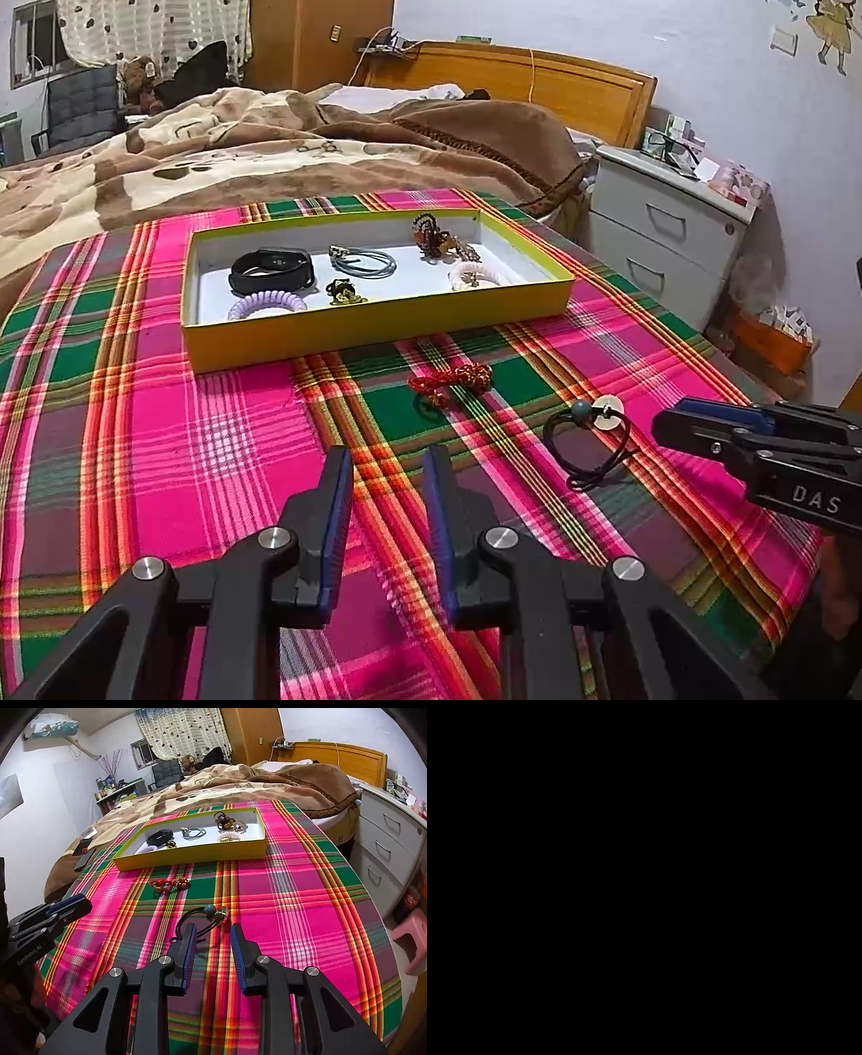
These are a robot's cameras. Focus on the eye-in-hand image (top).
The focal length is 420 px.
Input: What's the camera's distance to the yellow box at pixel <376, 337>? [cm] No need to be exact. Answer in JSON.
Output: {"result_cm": 26}
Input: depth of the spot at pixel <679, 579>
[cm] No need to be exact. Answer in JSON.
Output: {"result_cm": 15}
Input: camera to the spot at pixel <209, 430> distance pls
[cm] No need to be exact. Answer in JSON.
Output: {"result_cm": 19}
